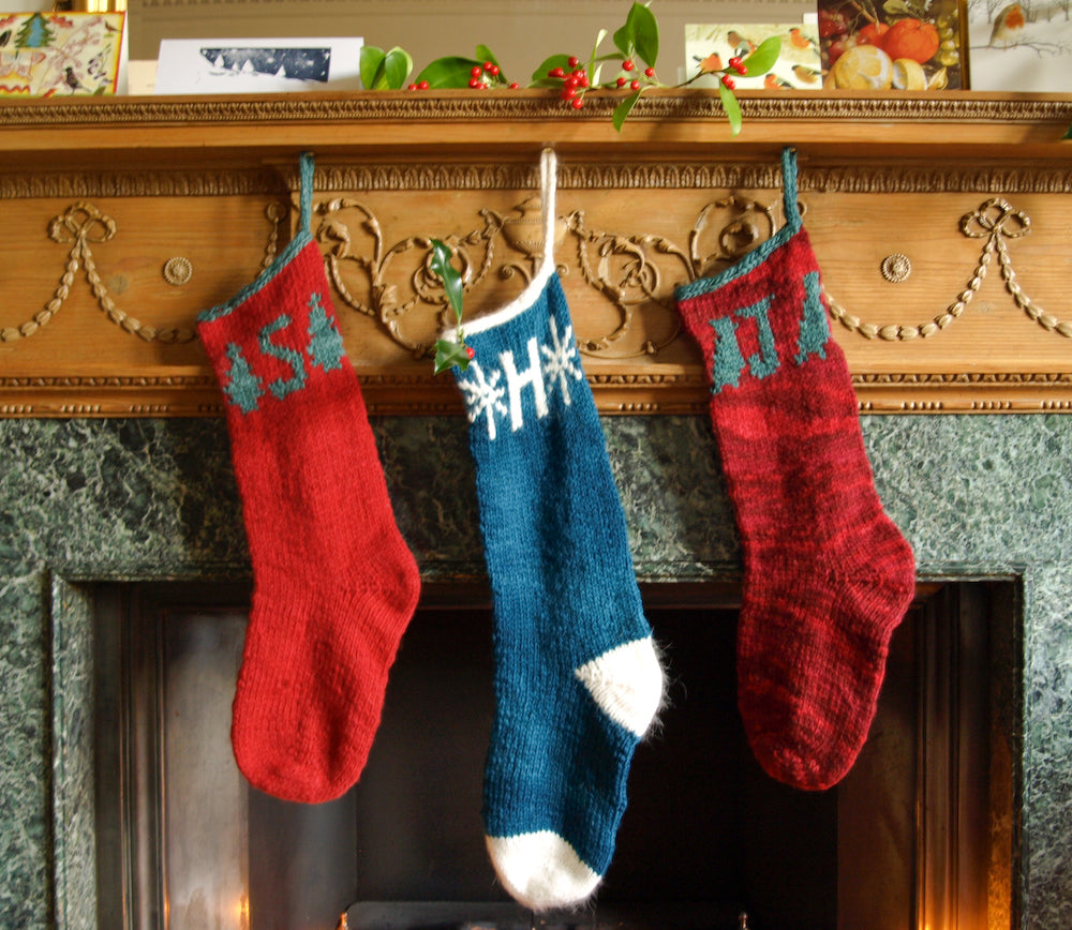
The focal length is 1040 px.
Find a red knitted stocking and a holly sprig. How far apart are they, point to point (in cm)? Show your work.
Red knitted stocking: pixel (797, 509), depth ≈ 91.6 cm
Holly sprig: pixel (455, 300), depth ≈ 87.1 cm
Gap across the image ≈ 34.8 cm
Depth gap = 91.6 − 87.1 = 4.5 cm
Straight-line distance = √(gap across the image² + depth gap²) = √(34.8² + 4.5²) = 35.1 cm
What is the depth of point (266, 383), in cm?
90.9
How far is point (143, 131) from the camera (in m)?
0.911
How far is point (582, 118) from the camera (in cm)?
90.2
